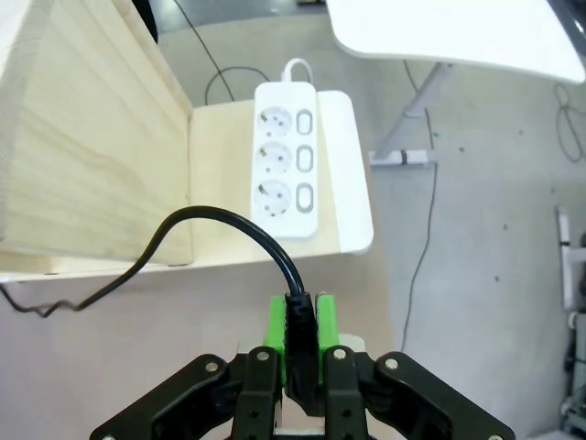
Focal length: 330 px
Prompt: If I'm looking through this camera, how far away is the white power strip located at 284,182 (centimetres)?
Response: It's roughly 33.2 cm from the lens.

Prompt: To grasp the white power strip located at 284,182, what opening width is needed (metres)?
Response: Approximately 0.067 m.

